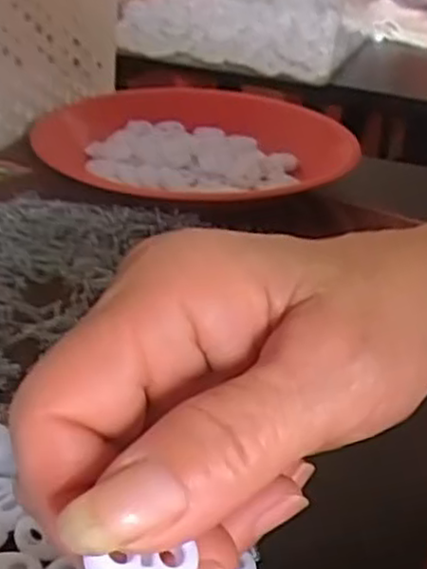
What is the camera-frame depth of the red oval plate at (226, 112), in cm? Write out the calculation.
Edges: (30, 143), (359, 143)
Real size across the line of sight ≈ 21.6 cm
Size in pixels = 359 − 30 = 329 px
Focal length ≈ 730 px
Distance = focal length × real size / size in pixels = 730 × 21.6 / 329 = 47.9 cm
